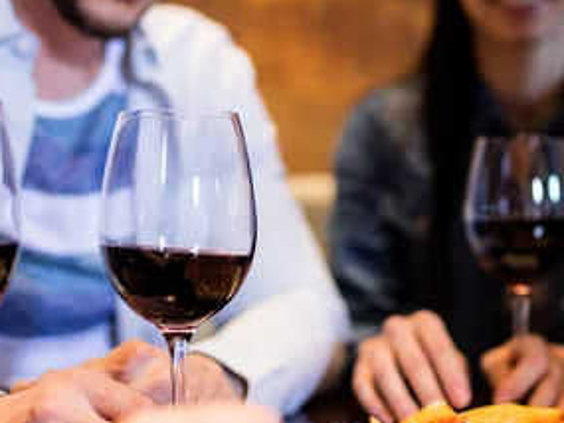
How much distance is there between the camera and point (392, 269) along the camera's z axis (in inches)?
85.8

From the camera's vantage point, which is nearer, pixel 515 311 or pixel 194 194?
pixel 194 194

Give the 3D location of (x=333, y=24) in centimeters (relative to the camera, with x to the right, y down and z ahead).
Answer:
(17, -61, 343)

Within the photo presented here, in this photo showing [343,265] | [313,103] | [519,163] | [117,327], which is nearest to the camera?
[519,163]

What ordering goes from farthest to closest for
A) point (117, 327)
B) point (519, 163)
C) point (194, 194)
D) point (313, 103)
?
point (313, 103) → point (117, 327) → point (519, 163) → point (194, 194)

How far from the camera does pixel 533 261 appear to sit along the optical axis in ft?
4.16

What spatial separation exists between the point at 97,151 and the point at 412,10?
104 inches

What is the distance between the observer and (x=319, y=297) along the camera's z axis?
1531mm

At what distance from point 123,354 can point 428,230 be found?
1.22m

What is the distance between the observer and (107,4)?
59.5 inches

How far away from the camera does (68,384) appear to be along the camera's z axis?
862 millimetres

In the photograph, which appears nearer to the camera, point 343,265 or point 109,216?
point 109,216

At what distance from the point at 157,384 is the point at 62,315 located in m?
0.55

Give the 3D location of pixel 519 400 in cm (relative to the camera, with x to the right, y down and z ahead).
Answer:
(27, 22, 119)

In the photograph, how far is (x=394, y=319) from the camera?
1.31 m

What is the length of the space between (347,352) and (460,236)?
2.10 ft

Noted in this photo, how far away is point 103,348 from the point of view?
152 cm

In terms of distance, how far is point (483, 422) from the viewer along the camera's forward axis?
949 millimetres

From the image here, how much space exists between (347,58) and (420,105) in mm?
1307

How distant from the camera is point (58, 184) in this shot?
58.6 inches

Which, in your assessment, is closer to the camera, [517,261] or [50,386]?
[50,386]

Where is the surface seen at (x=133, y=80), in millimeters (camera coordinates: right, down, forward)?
(-230, -205, 1654)

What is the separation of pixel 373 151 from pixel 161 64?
2.19 ft
